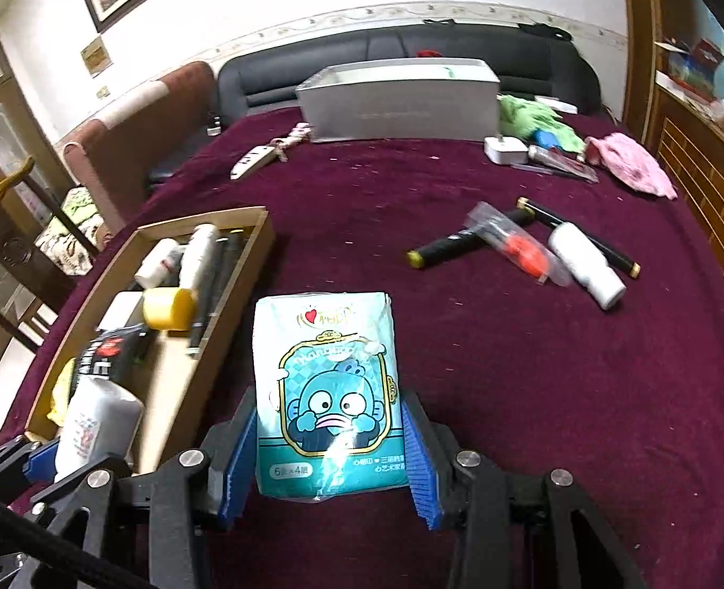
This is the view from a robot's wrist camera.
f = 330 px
depth check: the point at <332, 526> vs the point at <384, 369>, which is farther -> The point at <332, 526>
How far into the scene is the point at <290, 381>, counting from the camera? Round it. -> About 11 centimetres
Estimate the true distance between the point at <384, 369> and the point at <332, 526>. Round it. -> About 13 centimetres
Along the viewing direction, how far away is the point at <315, 138>? Round it. -> About 48 centimetres
what depth is the point at <602, 326> at
Round it. -> About 22 centimetres
What depth does the camera see the point at <500, 322> at? Round it. -> About 24 centimetres
